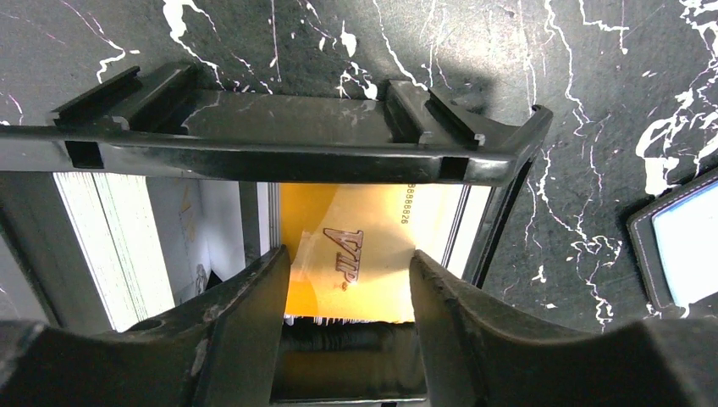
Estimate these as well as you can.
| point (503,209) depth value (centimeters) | 16 |
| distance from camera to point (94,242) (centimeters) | 12 |
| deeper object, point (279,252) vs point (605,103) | point (605,103) |
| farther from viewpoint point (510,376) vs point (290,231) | point (290,231) |
